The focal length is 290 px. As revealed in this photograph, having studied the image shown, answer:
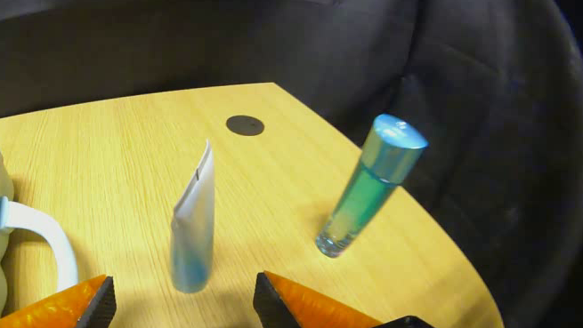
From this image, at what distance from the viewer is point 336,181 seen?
0.33 m

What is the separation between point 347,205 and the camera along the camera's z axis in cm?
20.7

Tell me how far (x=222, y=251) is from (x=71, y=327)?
0.515 ft

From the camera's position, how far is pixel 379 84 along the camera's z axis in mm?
598

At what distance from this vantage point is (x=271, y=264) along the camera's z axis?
22.3cm

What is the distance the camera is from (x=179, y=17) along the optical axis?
0.33 metres

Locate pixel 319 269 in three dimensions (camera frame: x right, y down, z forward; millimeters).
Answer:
(31, 102, 232)

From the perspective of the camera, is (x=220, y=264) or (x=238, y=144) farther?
(x=238, y=144)

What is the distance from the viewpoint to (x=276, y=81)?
0.51m

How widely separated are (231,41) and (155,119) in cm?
19.5

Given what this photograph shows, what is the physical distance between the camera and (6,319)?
4.9 centimetres

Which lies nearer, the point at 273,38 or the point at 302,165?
the point at 302,165

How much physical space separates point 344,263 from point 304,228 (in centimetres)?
5.4

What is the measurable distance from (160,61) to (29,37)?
0.20m

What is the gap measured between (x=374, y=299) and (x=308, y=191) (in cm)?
14.5

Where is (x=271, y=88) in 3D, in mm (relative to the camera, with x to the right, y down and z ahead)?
(-31, -153, 493)

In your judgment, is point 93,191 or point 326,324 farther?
point 93,191

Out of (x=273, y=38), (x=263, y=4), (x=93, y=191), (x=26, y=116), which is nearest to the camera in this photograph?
(x=93, y=191)

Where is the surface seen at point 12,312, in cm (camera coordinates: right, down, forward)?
(-19.0, 13.6, 10.2)

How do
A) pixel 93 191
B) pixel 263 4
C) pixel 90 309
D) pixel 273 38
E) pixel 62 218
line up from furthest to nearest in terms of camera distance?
pixel 273 38 → pixel 263 4 → pixel 93 191 → pixel 62 218 → pixel 90 309

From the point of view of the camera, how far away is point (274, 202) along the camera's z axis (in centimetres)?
28.1

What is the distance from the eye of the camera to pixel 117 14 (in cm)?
27.6

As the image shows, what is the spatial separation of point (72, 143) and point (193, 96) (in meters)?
0.21
